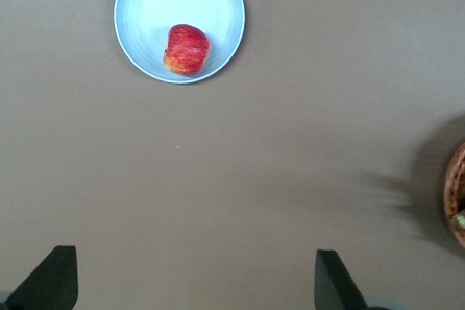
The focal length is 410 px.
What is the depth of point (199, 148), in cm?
66.3
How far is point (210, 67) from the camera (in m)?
0.627
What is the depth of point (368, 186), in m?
0.669
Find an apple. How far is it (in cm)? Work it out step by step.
Position in the image: (188, 50)
Opposite edges: (181, 74), (192, 27)
Size in pixels = sqrt((192 - 181)**2 + (74 - 27)**2) = 48 px
Real size ~ 7.0 cm
Distance = focal length * real size / size in pixels = 410 * 7.0 / 48 = 59.8 cm
